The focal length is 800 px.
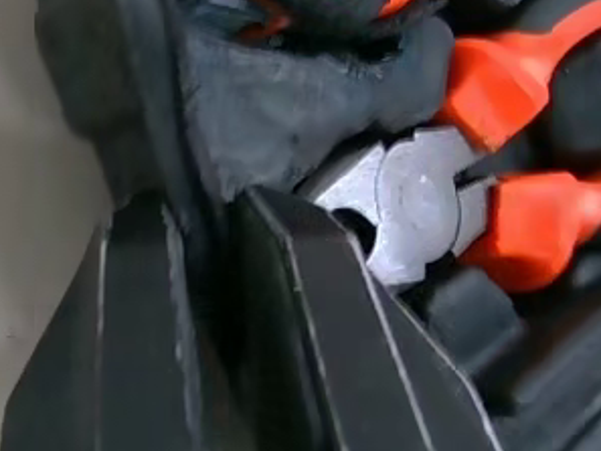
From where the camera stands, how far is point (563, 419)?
133 millimetres

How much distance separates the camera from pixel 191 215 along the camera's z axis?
0.294 ft

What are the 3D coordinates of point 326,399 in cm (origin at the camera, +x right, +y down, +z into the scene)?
(0.2, 1.4, 6.4)

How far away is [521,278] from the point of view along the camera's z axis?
0.460ft

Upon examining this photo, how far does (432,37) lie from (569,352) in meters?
0.055

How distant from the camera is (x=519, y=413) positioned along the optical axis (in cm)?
12.7

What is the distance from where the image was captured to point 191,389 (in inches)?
2.46

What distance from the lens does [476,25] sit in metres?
0.143

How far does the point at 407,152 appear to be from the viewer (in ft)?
0.413

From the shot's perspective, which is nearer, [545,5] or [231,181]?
[231,181]

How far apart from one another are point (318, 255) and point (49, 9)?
0.147 feet

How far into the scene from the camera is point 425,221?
0.415ft

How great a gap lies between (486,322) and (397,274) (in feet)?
0.070

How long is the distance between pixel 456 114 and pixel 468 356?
0.127 feet

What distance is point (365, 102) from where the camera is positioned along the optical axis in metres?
0.120

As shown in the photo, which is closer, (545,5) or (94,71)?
(94,71)

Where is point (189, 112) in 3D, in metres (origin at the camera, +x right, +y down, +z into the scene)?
(-0.013, -0.013, 0.090)

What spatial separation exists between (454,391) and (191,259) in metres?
0.034

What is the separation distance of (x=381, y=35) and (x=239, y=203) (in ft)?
0.147

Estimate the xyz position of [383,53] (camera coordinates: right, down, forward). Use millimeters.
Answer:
(12, -26, 124)
